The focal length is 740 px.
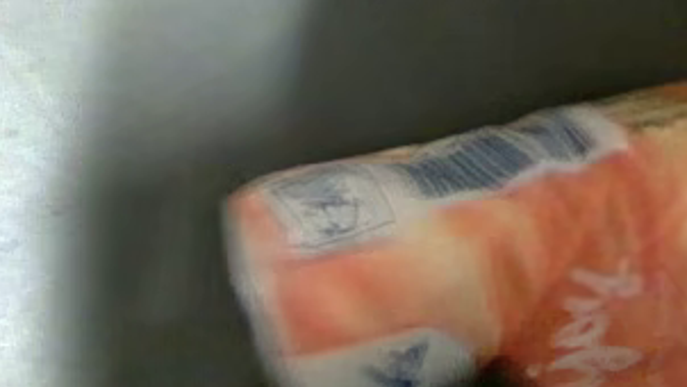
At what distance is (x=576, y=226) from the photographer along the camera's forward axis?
0.087 meters

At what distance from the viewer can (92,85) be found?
0.101 metres

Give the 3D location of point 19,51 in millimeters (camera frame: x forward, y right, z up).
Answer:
(98, -43, 19)

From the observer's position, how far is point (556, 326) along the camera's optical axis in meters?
0.089

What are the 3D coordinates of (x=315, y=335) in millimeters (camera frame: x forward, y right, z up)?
(79, -3, -15)

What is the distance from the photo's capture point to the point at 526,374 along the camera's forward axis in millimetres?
90

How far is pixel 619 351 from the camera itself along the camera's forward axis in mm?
93

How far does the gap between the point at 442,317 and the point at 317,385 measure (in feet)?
0.050

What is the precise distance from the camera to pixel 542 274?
86 mm

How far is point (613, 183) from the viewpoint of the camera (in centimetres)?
8.9

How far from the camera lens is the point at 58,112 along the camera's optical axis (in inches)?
3.98

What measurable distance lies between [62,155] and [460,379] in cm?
6.1

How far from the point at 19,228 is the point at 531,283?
2.71 inches

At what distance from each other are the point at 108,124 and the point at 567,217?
62mm

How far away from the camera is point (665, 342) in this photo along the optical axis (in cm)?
9.5

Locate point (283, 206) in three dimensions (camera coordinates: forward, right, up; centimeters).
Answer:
(8.4, -0.7, -0.1)

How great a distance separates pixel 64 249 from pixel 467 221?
0.058m
